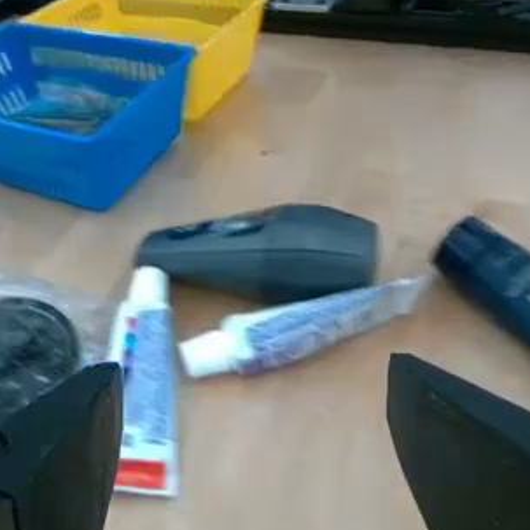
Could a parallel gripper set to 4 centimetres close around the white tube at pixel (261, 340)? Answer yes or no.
yes
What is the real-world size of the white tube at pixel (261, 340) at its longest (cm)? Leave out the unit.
10.5
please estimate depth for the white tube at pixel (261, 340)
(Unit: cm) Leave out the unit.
23.2
